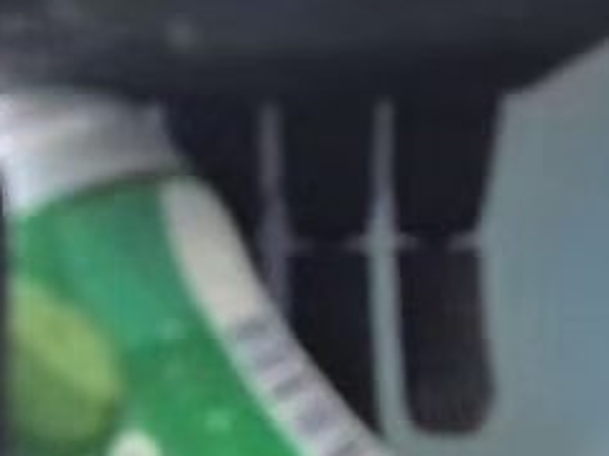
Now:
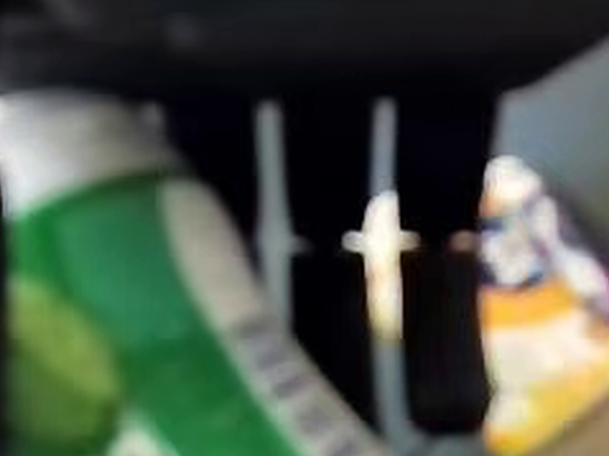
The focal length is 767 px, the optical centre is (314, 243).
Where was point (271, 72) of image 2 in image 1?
on the gripper
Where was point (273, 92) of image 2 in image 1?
on the gripper
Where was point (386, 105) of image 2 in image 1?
on the gripper
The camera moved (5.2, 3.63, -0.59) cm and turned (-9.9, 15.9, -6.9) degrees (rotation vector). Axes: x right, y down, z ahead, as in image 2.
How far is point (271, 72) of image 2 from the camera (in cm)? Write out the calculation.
Match in image 1: it moves with the camera, so can't triangulate
Estimated depth ~ 8.3 cm
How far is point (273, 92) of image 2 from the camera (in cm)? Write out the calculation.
Match in image 1: it moves with the camera, so can't triangulate
Estimated depth ~ 8.9 cm
